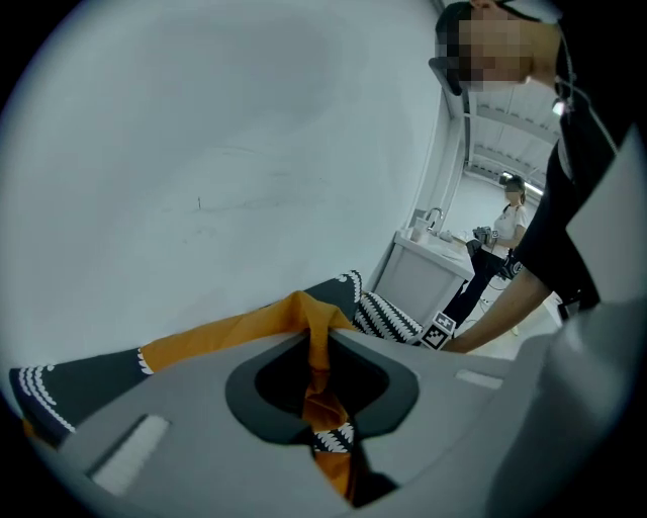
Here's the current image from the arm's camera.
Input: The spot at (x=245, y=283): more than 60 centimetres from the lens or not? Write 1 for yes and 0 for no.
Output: 0
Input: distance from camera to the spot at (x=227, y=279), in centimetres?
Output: Close to 31.7 centimetres.
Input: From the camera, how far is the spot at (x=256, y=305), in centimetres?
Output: I'd say 40.3 centimetres.
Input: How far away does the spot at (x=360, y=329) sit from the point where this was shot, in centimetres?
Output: Somewhere near 64.6 centimetres.
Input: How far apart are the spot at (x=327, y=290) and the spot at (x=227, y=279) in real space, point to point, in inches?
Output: Roughly 13.4 inches.
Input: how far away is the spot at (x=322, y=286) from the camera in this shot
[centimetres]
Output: Maybe 55.0 centimetres.
